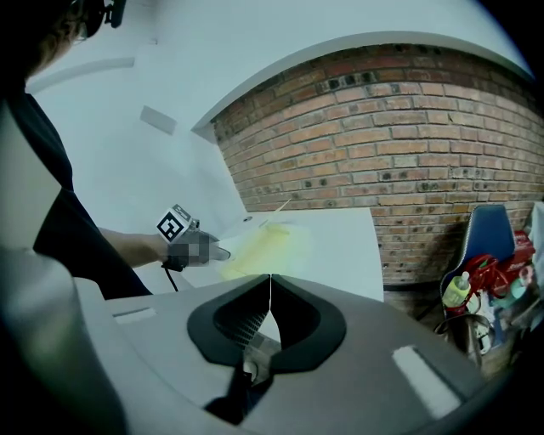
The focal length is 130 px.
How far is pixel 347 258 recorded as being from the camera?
1.188 feet

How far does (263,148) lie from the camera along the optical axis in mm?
636

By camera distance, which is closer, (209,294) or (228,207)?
(209,294)

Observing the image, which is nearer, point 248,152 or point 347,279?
point 347,279

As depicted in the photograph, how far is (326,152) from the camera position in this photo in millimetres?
510

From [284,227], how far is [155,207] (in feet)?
2.470

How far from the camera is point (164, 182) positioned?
0.623 metres

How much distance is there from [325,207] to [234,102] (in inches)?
30.05

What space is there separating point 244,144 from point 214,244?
60.0cm

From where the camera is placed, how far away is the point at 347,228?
0.479 metres

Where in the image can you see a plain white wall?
(169,77)

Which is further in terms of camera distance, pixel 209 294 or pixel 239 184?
pixel 239 184

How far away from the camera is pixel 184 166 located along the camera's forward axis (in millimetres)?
706

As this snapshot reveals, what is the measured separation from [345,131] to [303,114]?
7.53 inches

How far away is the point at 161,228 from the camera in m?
0.234

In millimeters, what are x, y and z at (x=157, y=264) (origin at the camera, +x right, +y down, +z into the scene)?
(-648, 293, 549)

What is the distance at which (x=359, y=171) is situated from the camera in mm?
487

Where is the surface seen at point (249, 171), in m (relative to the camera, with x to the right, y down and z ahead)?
(-0.140, -0.258, 0.756)
